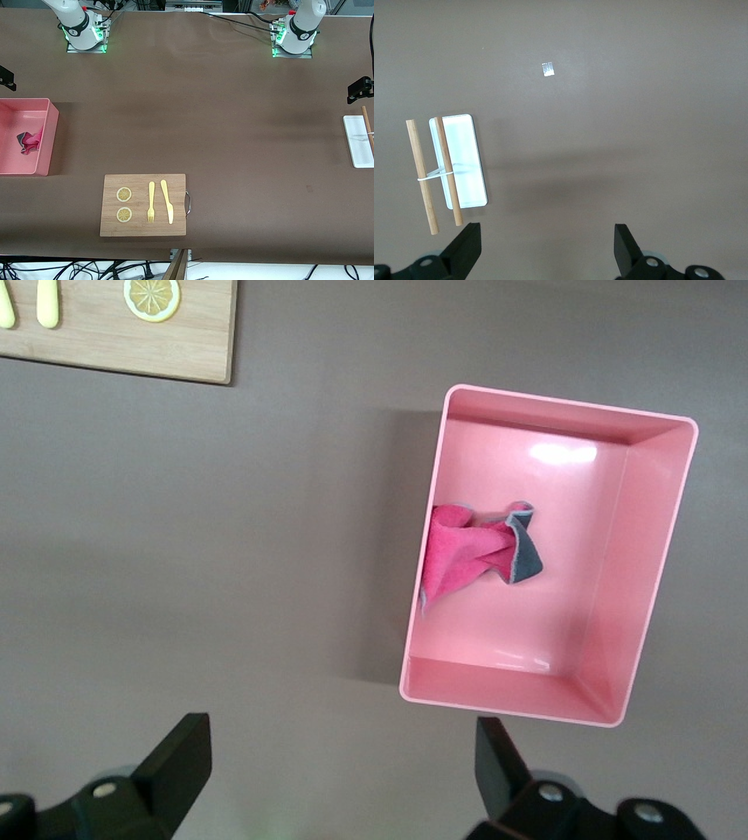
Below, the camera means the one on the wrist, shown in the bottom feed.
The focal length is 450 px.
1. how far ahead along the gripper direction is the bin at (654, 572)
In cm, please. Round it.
about 29cm
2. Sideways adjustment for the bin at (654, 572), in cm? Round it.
right 29cm
